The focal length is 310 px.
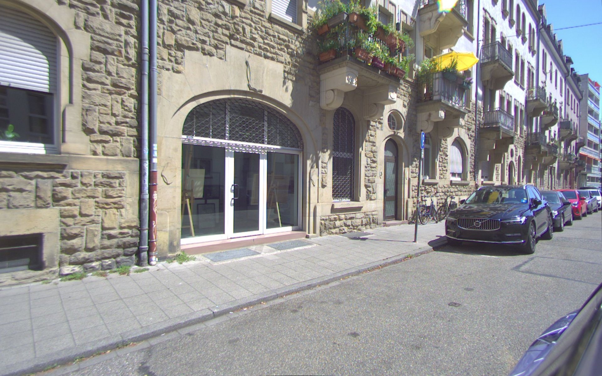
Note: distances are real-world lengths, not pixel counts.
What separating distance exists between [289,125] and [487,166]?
51.4ft

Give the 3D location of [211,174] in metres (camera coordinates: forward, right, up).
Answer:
(9.51, -2.61, 0.29)

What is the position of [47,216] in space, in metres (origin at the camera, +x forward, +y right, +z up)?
(4.56, -3.65, -0.44)

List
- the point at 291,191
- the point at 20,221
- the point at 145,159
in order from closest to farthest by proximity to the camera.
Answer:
the point at 20,221
the point at 145,159
the point at 291,191

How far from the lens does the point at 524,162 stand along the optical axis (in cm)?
2392

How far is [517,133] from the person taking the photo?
2230cm

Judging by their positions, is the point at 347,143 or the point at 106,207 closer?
the point at 106,207

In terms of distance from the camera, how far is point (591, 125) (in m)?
57.1

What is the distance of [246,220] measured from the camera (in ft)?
33.9

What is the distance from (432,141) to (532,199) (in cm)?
605

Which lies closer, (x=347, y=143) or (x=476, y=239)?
(x=476, y=239)

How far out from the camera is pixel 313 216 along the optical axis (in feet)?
27.7

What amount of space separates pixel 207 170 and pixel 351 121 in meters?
4.78

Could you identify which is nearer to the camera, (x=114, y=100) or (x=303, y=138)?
(x=114, y=100)

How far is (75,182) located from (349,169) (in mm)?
7296

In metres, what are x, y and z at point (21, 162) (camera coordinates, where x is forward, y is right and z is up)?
(4.33, -3.84, 0.30)

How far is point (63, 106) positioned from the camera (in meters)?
4.75

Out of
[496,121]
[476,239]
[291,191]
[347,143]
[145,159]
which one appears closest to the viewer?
[145,159]

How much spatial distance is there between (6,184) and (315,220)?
245 inches

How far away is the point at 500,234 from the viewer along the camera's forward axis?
7216 millimetres

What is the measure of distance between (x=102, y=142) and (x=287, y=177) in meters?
4.80

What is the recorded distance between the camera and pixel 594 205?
1849cm

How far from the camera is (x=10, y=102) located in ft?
30.7
